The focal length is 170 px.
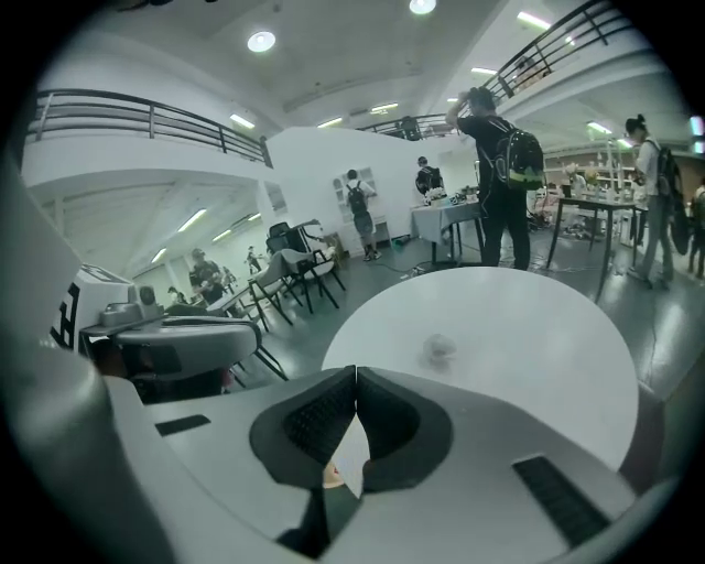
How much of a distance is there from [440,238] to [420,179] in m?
2.824

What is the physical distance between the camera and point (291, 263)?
1792mm

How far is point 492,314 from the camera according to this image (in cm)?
26.9

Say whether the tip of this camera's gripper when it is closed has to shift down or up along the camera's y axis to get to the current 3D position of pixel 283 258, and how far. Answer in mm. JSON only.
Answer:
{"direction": "up", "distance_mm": 352}

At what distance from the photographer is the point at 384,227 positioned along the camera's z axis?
422.4 centimetres

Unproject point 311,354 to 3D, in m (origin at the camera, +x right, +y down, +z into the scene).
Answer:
(-0.380, 0.613, 1.359)

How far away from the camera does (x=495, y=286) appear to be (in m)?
0.325

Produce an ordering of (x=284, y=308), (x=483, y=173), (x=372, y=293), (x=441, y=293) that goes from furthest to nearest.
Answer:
1. (x=284, y=308)
2. (x=372, y=293)
3. (x=483, y=173)
4. (x=441, y=293)

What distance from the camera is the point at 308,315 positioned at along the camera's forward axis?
2026 millimetres

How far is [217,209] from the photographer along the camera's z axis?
3.774 metres

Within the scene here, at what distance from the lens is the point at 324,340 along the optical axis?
1480 millimetres

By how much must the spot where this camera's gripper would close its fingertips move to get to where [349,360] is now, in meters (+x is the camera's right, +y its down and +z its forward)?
(-0.002, 0.084, 0.173)

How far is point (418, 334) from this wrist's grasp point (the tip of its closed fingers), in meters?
0.231

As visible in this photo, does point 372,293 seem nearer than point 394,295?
No

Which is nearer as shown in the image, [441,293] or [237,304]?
[441,293]

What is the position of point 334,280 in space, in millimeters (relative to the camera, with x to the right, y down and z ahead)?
(-369, -57, 2955)

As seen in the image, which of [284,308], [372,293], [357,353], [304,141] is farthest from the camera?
[304,141]

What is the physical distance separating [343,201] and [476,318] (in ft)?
14.582

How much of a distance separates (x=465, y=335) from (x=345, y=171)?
15.177 feet

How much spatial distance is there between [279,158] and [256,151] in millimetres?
734

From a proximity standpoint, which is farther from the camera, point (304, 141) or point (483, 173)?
point (304, 141)

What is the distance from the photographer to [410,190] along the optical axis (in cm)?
395.6

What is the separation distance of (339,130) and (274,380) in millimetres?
5267

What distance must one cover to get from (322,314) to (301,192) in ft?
12.037

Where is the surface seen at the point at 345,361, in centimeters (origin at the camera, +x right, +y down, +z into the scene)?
(-1.7, 13.9, 27.9)

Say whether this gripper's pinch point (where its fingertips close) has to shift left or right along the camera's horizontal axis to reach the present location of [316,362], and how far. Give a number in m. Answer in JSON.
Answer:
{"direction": "left", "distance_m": 0.300}

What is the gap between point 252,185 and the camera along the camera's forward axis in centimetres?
325.5
